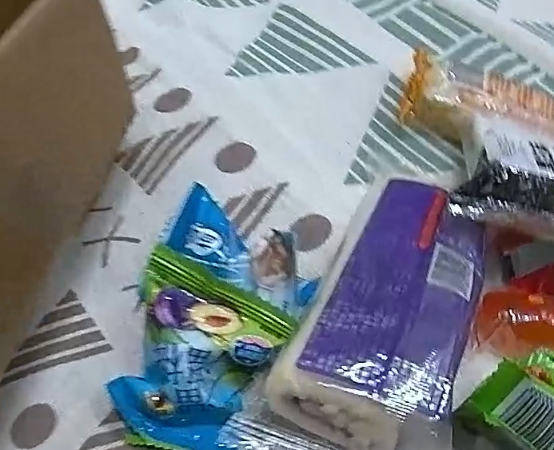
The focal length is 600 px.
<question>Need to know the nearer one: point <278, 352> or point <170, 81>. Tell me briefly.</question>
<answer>Point <278, 352>, by the look of it.</answer>
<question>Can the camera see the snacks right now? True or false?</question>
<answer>true</answer>
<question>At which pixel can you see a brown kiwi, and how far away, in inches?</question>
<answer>There isn't a brown kiwi in this view.</answer>
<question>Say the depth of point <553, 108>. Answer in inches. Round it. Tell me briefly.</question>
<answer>10 inches.</answer>
